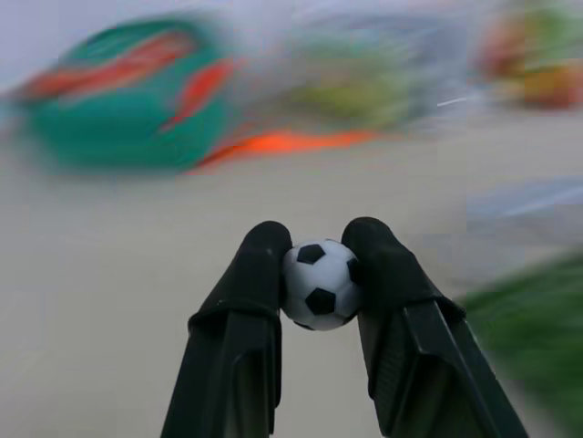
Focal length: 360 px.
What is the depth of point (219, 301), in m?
0.063
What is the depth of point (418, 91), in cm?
42.4
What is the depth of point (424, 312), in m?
0.062
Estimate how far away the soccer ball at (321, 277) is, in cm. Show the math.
Real span ~ 2.0 cm
Edges: (321, 240), (321, 330)
Apparent span = 330 - 240 = 90 px
Depth = focal length * real span / apparent span = 360 * 2.0 / 90 = 8.0 cm
